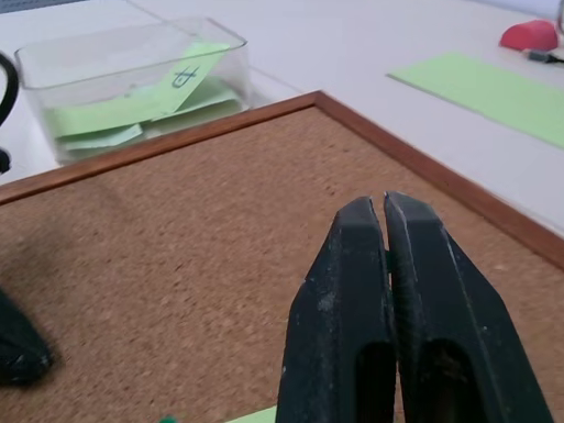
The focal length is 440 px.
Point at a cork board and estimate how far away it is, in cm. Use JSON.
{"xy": [158, 268], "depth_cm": 19.6}
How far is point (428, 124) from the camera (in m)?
0.336
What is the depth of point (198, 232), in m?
0.215
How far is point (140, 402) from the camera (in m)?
0.146
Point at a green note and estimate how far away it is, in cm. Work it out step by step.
Pixel: (153, 102)
Edge pixels: (57, 136), (215, 64)
Apparent size = √((215 - 57)² + (136 - 64)²) = 174 px
Actual size ≈ 11.7 cm
Distance from the camera = focal length · actual size / apparent size = 440 · 11.7 / 174 = 29.6 cm
